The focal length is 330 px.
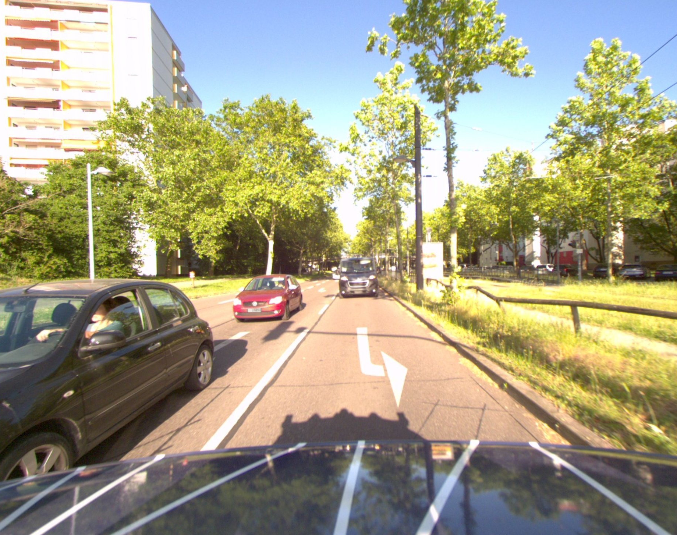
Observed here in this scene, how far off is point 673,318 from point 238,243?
54.0 meters

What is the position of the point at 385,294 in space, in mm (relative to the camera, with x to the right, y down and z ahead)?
(2888, 1581, 19469)

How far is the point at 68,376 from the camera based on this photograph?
260cm

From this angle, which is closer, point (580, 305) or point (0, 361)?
point (0, 361)

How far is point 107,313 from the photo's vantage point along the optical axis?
3278 mm

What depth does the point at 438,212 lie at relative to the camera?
183 feet

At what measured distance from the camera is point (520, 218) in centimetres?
4332

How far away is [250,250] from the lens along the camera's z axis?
63.3m

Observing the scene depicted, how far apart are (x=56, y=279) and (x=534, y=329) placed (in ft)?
92.0

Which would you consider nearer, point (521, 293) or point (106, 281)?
point (521, 293)

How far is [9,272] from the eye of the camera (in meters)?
20.9

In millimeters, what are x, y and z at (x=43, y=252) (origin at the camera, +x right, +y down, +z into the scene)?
(-19226, -977, 23580)

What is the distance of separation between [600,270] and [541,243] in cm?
3852

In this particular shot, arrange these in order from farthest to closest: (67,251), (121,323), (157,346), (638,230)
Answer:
(638,230) → (67,251) → (157,346) → (121,323)

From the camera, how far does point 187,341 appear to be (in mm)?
4281

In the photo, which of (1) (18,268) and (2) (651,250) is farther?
(2) (651,250)

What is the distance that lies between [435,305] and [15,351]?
34.3ft

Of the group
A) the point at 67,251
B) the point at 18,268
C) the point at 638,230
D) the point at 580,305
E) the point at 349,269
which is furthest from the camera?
the point at 638,230

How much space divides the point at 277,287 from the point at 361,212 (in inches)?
884

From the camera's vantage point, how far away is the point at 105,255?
26.6m

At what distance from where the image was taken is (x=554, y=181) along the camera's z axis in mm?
32842

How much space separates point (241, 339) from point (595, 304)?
1151 centimetres

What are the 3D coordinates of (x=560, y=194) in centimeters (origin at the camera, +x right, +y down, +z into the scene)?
(2158, -699, 3088)
